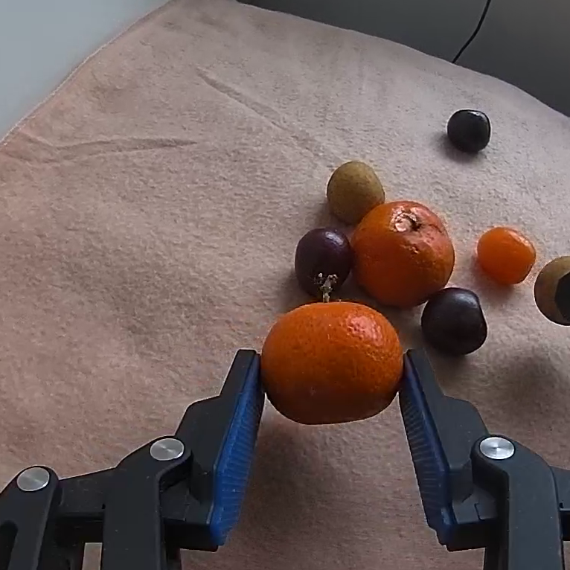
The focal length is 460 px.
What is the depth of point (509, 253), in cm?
19.6
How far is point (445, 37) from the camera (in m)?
0.459
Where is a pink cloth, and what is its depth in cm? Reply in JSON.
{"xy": [86, 285], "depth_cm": 14.4}
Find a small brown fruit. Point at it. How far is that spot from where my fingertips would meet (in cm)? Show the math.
Where the fingertips would meet: at (331, 364), depth ≈ 13.1 cm
Small brown fruit: at (355, 188), depth ≈ 18.9 cm
Forward = object depth − fingertip depth = 18.9 − 13.1 = 5.8 cm
Right of the fingertips ≈ 1.0 cm
Down from the fingertips ≈ -5.8 cm
Total distance = √(forward² + right² + down²) = √(5.8² + 1.0² + (-5.8)²) = 8.3 cm
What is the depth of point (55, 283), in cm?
14.0
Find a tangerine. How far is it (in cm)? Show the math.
Position in the image: (330, 359)
Edge pixels: (261, 368), (402, 356)
Size in pixels = √((402 − 261)² + (368 − 356)²) = 142 px
Real size ≈ 3.5 cm
Depth = focal length × real size ÷ size in pixels = 460 × 3.5 ÷ 142 = 11.3 cm
